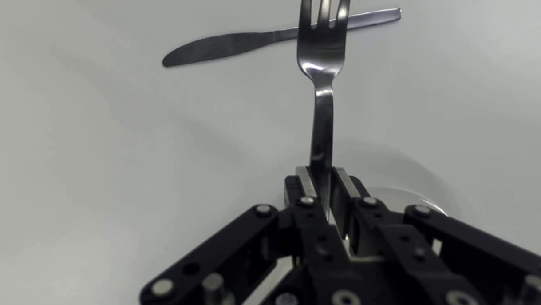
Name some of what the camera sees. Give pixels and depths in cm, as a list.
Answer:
- metal knife [221,46]: 24.5 cm
- metal fork [322,58]: 16.5 cm

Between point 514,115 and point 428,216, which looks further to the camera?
point 514,115

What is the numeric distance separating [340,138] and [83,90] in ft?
0.72

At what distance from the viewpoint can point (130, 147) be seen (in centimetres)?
24.8

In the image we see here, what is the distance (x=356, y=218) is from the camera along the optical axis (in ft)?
0.41

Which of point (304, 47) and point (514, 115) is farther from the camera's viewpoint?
point (514, 115)

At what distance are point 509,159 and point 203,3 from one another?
339 mm

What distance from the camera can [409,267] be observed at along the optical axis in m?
0.08

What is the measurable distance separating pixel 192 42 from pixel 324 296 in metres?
0.22

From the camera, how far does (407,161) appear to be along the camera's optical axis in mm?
302

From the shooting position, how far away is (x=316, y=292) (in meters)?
0.07

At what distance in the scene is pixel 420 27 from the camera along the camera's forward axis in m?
0.28

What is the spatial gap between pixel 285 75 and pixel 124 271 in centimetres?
22.4

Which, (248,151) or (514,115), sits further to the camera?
(514,115)

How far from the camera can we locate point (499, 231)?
34.4 cm

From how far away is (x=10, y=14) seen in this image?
0.21 meters

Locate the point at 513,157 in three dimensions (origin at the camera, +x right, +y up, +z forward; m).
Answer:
(0.254, -0.005, 0.327)

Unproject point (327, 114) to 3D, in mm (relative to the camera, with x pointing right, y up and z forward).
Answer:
(31, 21, 167)
